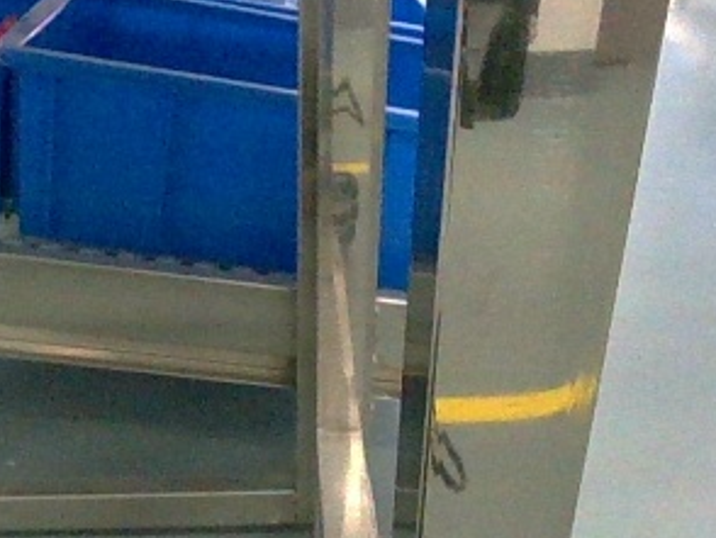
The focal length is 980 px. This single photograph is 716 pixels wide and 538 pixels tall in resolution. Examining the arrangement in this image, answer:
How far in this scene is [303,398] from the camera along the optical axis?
840 millimetres

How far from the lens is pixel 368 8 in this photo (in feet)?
2.326

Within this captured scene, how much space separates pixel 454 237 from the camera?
0.201 meters

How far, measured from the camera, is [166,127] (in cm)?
86.2

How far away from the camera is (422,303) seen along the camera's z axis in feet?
0.721

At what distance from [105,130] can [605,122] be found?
2.361 ft

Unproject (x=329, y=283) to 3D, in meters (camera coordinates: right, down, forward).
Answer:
(-0.023, 0.013, 0.768)

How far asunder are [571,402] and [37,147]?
2.390 feet

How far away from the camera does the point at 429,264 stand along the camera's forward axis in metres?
0.214

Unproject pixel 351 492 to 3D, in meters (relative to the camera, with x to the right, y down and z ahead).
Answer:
(-0.006, 0.176, 0.750)

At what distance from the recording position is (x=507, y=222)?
20.2 centimetres

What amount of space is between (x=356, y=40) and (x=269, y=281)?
256 mm

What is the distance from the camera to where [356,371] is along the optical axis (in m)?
0.792

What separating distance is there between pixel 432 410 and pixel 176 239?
72.2cm

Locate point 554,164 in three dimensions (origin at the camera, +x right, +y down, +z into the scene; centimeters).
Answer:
(3.8, -2.0, 19.8)

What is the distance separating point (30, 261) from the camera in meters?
0.837
